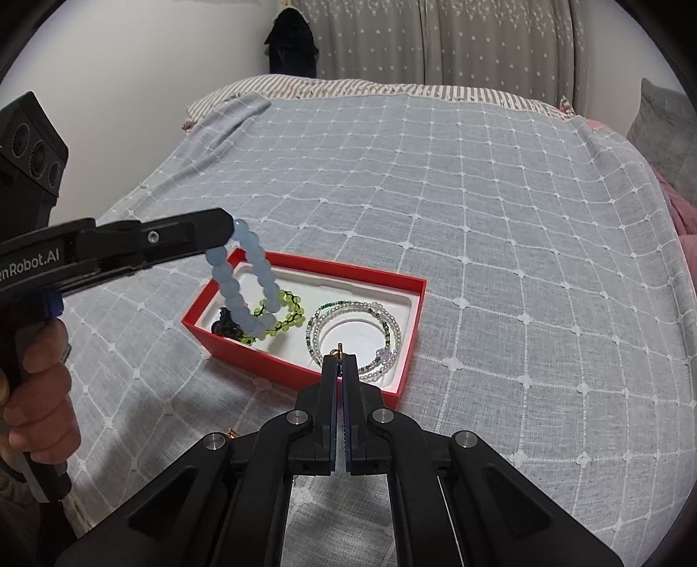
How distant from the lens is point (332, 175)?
1.573 ft

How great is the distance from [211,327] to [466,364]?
8.62 inches

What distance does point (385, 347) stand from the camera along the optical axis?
0.18 metres

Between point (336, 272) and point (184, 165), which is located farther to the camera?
point (184, 165)

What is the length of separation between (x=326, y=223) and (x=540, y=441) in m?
0.35

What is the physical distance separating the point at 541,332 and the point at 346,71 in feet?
7.89

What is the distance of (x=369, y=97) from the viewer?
2.125 ft

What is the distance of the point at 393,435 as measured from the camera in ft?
0.19

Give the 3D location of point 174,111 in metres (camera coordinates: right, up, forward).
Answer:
(-1.033, 1.153, 1.148)

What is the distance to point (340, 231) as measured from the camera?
342 millimetres

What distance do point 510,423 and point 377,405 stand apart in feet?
0.55

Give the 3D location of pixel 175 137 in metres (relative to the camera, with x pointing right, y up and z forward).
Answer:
(-1.029, 0.993, 1.231)

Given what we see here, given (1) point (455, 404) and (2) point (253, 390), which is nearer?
(1) point (455, 404)

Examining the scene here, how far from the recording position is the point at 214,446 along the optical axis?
5.3cm

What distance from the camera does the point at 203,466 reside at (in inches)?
1.81

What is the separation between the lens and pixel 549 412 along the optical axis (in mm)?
158

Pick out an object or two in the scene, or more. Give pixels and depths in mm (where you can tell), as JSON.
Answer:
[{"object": "red box", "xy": [283, 366], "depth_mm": 166}, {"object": "blue bead bracelet", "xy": [237, 287]}, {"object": "green bead bracelet", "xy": [287, 314]}, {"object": "dark charm", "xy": [224, 327], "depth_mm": 193}, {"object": "bedspread", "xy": [479, 217], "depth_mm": 353}]

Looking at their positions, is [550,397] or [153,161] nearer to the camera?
[550,397]
